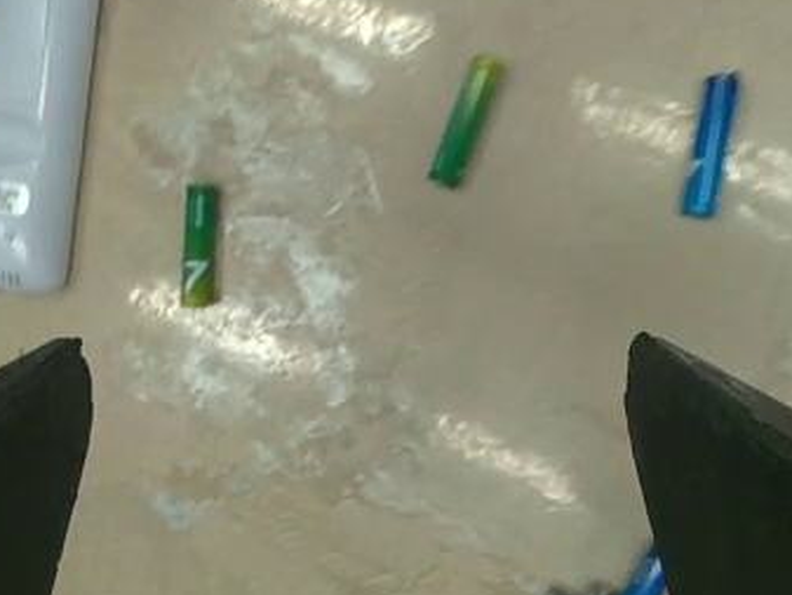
Question: Sliding the green battery near (482, 78) straight sideways in the image until it meets the blue battery near (725, 90), which direction would it travel: right or left?
[A] right
[B] left
Answer: A

Question: To push the blue battery near (725, 90) toward the green battery near (482, 78), which side of the blue battery near (725, 90) does my hand go on, left or right, from the camera's view?
[A] left
[B] right
Answer: B

